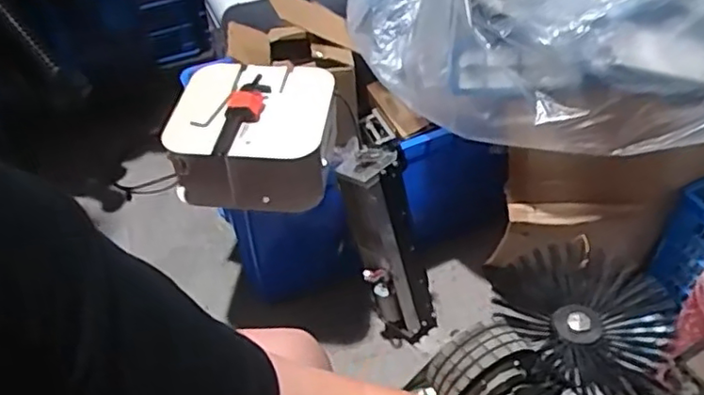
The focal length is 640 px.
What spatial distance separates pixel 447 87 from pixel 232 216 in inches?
22.19

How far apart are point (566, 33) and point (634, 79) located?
118 mm

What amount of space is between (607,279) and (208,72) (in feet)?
2.37

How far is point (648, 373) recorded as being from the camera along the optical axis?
0.78 m

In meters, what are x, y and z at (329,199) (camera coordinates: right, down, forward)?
(-0.043, 0.005, 1.238)

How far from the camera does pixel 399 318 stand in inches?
45.56

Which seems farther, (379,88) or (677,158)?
(379,88)

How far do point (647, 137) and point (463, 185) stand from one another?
0.37 meters

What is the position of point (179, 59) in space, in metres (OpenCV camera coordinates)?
(-0.434, -0.346, 1.604)

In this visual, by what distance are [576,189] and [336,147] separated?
0.43 meters

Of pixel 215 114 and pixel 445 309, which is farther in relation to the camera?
pixel 445 309

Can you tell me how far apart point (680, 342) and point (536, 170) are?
34.3cm

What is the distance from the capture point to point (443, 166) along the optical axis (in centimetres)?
123.2

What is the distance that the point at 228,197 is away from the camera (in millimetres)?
987

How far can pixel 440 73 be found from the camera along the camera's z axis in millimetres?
1063

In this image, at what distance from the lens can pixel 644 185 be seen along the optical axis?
1075mm

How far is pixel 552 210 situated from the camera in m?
1.07

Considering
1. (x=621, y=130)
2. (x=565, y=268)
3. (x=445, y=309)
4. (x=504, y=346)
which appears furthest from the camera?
(x=445, y=309)

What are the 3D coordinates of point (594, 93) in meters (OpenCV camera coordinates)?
(0.357, -0.153, 0.940)

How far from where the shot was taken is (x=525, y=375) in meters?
0.75

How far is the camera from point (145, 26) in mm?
1523

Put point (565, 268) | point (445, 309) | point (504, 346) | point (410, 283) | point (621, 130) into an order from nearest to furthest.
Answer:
point (504, 346) → point (565, 268) → point (621, 130) → point (410, 283) → point (445, 309)

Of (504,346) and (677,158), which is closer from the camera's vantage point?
(504,346)
